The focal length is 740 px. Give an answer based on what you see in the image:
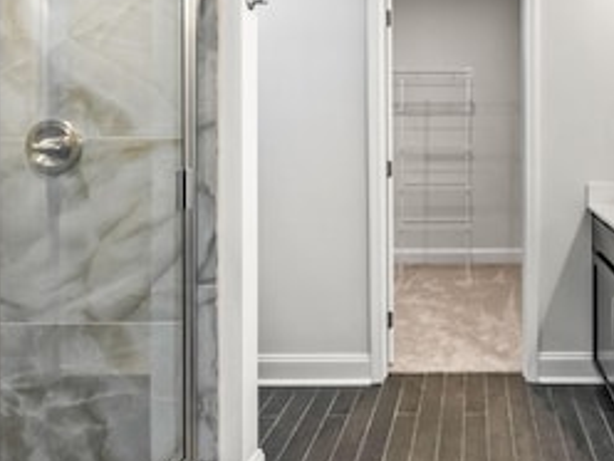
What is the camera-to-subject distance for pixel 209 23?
241 cm

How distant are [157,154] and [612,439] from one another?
2020 millimetres

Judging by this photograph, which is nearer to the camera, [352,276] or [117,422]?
[117,422]

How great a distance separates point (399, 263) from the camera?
21.4 ft

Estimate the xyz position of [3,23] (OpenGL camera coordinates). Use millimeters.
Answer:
(-641, 458, -1716)

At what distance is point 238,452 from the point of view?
259cm

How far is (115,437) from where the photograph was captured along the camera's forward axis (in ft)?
7.67

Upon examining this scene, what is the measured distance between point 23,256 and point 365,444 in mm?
1624

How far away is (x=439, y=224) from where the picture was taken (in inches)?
253

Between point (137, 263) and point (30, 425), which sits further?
point (137, 263)

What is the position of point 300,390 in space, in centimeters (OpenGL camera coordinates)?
(0, -73, -366)

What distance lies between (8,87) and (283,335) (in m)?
2.19

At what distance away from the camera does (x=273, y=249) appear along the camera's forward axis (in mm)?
3695

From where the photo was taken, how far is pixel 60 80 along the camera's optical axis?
2.04 meters

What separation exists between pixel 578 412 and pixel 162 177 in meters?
2.00

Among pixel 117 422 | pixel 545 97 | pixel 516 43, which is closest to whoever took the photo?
pixel 117 422

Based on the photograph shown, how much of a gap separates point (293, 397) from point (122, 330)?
1391 mm

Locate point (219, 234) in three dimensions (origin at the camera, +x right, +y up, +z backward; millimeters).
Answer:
(-264, -1, -2504)

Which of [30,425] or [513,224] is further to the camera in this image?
[513,224]

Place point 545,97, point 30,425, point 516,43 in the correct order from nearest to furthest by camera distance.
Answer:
1. point 30,425
2. point 545,97
3. point 516,43

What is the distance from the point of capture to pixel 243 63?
8.02 ft

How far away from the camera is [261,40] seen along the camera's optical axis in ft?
11.7

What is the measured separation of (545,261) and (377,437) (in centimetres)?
114
